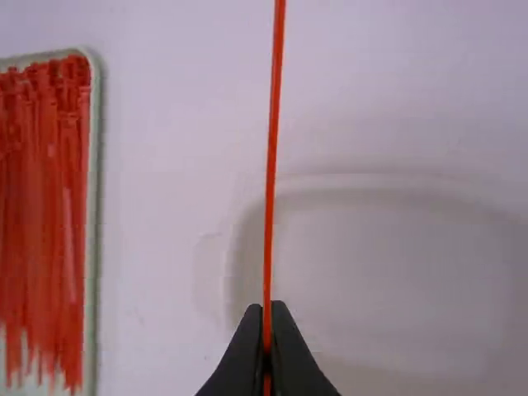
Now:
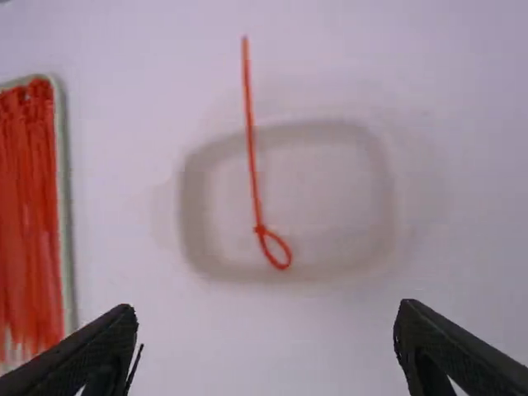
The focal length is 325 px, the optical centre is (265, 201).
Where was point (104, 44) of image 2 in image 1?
[156, 22]
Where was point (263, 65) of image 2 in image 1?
[366, 89]
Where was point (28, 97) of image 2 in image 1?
[61, 76]
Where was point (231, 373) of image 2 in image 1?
out of view
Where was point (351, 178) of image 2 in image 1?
[466, 275]
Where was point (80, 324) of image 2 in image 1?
[100, 352]
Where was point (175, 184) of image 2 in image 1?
[230, 242]
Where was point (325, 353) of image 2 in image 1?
out of view
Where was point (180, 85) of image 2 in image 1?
[248, 95]
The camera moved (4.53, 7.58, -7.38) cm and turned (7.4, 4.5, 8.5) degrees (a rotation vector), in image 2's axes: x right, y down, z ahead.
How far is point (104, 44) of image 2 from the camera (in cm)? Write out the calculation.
In image 1: (156, 22)
Lens distortion: small
With the camera's turn undone = (156, 22) rotated by (-7.4, -4.5, -8.5) degrees = (112, 88)
Disparity in y = 88 − 44 = 44 px
Pixels from centre = 88 − 201 = -113 px
Depth = (focal length × move down − pixels from centre × move ahead) / disparity = (325 × 7.58 − (-113) × (-7.38)) / 44 = (2463.5 − 833.94) / 44 = 1629.56 / 44 = 37.0 cm
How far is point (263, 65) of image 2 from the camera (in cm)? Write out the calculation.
In image 1: (366, 89)
Lens distortion: small
With the camera's turn undone = (366, 89) rotated by (-7.4, -4.5, -8.5) degrees = (322, 125)
Disparity in y = 125 − 65 = 60 px
Pixels from centre = 125 − 201 = -76 px
Depth = (focal length × move down − pixels from centre × move ahead) / disparity = (325 × 7.58 − (-76) × (-7.38)) / 60 = (2463.5 − 560.88) / 60 = 1902.62 / 60 = 31.7 cm
